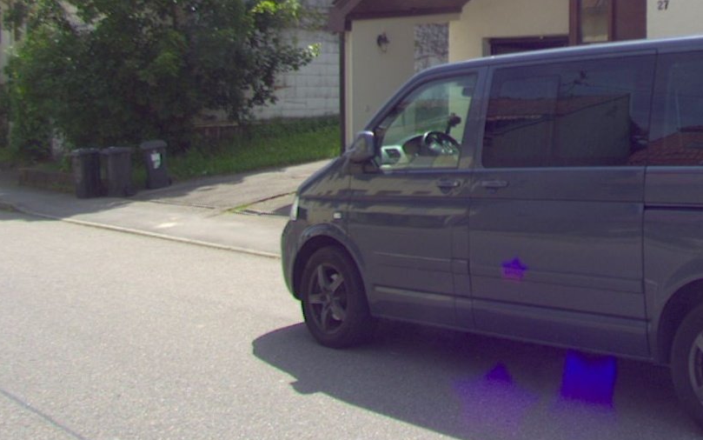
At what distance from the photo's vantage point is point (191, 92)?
1901cm

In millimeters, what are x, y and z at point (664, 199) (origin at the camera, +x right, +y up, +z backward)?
(1505, 81, -4027)

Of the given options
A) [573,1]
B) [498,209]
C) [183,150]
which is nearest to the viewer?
[498,209]

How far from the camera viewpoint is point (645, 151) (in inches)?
161

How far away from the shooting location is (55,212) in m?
17.1

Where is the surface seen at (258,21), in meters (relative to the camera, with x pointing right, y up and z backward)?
(-1.99, 4.24, -19.44)

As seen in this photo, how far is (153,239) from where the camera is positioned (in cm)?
1284

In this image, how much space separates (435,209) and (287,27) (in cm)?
1727

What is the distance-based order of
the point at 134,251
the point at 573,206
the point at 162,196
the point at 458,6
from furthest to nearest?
the point at 162,196
the point at 458,6
the point at 134,251
the point at 573,206

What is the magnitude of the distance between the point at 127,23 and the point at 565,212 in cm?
1607

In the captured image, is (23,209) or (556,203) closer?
(556,203)

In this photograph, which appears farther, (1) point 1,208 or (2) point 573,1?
(1) point 1,208

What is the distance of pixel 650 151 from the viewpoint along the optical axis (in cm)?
407

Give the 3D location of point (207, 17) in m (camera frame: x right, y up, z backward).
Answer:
(-3.24, 4.54, -20.60)

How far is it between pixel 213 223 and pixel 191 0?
7344mm

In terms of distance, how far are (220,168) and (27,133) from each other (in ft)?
33.5

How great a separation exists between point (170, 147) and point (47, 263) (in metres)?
9.36

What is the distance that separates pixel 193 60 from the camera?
19.7 meters

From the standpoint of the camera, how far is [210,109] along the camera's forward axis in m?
20.1

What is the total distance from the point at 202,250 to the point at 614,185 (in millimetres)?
7776

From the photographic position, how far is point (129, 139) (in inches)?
789

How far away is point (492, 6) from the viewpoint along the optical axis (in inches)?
621
